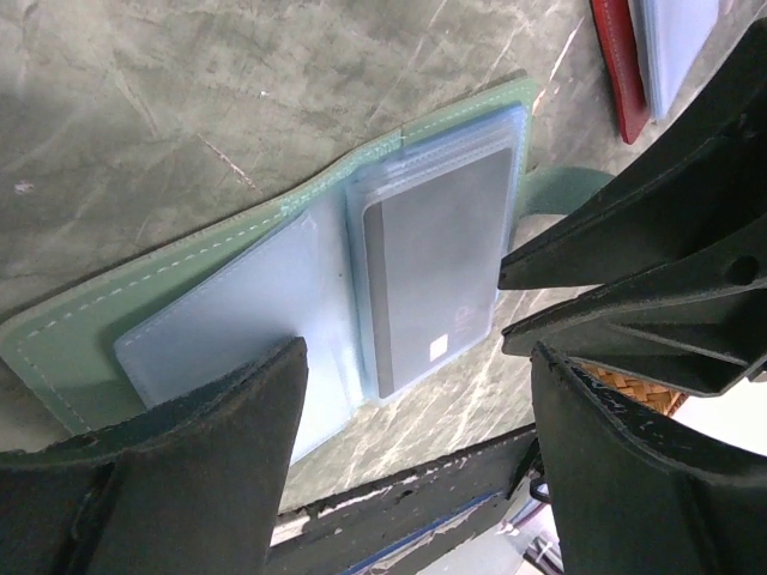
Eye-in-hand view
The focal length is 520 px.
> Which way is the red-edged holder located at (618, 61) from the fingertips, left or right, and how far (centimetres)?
Laterally, the red-edged holder located at (618, 61) lies away from the gripper tips by 7.7 cm to the right.
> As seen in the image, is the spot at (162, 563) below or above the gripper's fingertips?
The spot at (162, 563) appears below the gripper's fingertips in the image.
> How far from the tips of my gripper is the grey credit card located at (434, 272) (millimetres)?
Right now, the grey credit card located at (434, 272) is 31 mm from the gripper tips.
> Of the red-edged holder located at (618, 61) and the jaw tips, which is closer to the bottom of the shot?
The jaw tips are closer to the bottom edge than the red-edged holder located at (618, 61).
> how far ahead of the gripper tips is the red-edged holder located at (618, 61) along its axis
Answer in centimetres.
Looking down the gripper's axis, the fingertips are behind the red-edged holder located at (618, 61) by 12.0 cm.
